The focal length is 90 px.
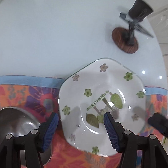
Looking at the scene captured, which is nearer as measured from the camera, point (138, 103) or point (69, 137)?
point (69, 137)

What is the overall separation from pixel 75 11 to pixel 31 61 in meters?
0.204

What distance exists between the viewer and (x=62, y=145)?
16.5 centimetres

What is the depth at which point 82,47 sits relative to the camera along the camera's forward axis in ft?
0.687

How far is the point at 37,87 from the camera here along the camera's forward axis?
17.8 cm

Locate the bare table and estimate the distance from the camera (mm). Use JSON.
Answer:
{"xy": [45, 39], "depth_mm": 198}

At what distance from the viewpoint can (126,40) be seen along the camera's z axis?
223mm

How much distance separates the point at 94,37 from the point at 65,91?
160mm

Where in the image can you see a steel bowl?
(16,125)

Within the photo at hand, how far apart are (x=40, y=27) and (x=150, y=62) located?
1.143ft

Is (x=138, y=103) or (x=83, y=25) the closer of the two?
(x=138, y=103)

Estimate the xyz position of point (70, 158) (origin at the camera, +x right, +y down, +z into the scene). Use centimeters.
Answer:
(-2.9, 17.4, 16.3)

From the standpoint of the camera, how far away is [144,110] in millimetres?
174

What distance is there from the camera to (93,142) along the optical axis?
15.9 cm

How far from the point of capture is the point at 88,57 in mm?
208

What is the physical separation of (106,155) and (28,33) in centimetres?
34.7

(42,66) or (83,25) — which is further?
(83,25)

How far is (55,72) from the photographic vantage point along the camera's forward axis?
190 mm

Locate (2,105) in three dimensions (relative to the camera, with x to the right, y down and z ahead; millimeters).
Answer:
(-193, 47, 154)

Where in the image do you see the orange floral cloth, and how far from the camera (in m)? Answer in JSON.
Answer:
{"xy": [73, 167], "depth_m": 0.160}
